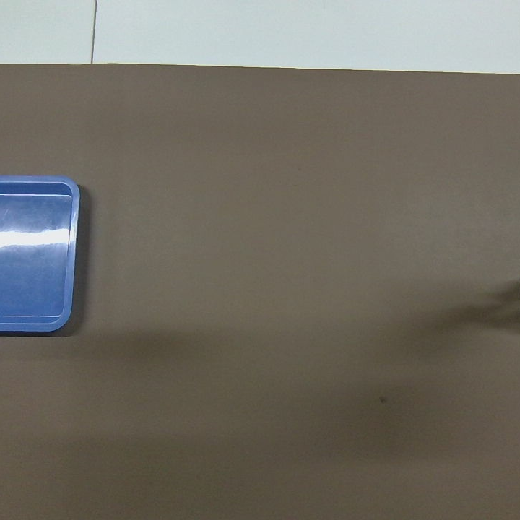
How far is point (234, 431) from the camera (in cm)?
84.1
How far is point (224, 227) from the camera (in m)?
0.892
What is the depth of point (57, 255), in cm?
86.7
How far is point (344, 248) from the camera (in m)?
0.888
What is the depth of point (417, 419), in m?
0.849
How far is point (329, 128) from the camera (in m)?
0.924
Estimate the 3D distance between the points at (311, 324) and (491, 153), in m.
0.461
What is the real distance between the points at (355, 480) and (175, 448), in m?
0.306
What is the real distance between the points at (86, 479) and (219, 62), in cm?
77.1
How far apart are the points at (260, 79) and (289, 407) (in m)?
0.601
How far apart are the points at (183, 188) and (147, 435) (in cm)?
43.3
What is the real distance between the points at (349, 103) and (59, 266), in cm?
60.1
